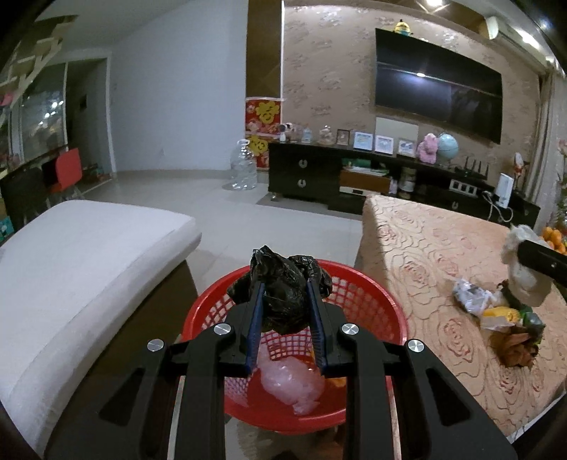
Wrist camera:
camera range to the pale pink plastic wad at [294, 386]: 0.7 ft
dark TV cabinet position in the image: [322, 172]
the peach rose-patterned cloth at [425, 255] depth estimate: 1.3 ft
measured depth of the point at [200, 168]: 7.2 ft
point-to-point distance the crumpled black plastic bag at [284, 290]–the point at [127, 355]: 1.3 ft
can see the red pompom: false
